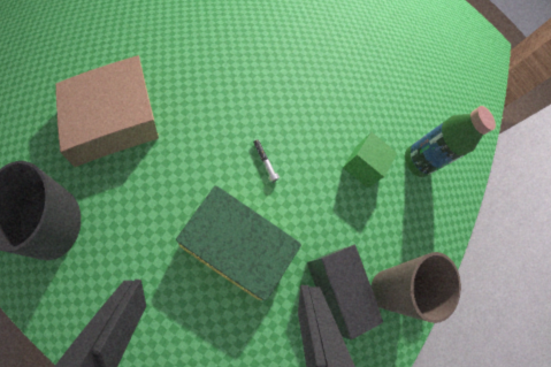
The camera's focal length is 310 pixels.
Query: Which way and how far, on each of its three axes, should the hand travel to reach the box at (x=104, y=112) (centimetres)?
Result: 15.6 cm left, 5.6 cm up, 23.9 cm forward.
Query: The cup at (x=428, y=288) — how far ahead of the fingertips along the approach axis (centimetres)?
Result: 18.4 cm.
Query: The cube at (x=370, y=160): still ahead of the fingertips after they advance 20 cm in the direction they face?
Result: Yes.
